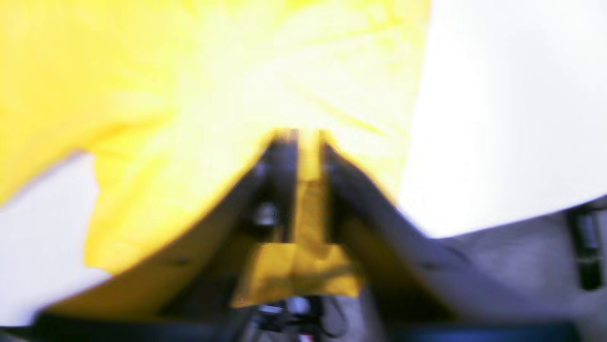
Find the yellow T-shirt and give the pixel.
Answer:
(189,71)

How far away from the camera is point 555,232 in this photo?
81.3cm
